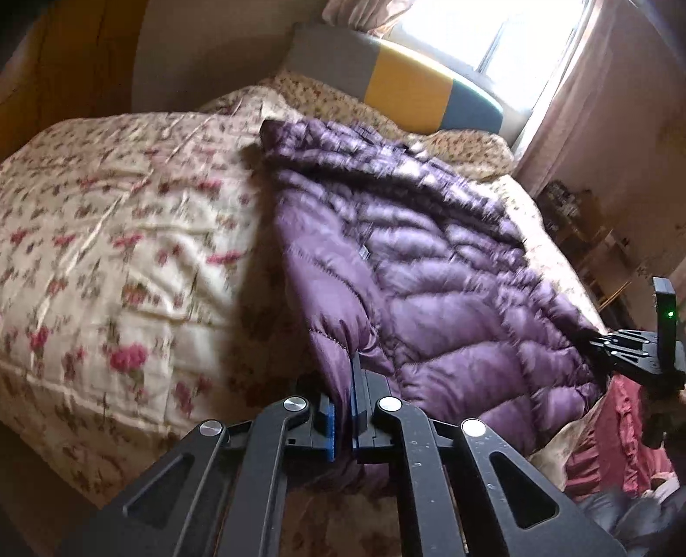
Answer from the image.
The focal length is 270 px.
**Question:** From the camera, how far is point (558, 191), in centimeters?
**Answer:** 149.9 cm

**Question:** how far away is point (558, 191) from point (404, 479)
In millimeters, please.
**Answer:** 2307 mm

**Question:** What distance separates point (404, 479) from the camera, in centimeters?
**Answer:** 4.8 cm

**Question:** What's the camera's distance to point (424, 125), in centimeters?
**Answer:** 103.1 cm

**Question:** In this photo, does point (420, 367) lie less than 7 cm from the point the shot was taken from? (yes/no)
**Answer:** no

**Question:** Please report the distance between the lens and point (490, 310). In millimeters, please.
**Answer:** 233 mm

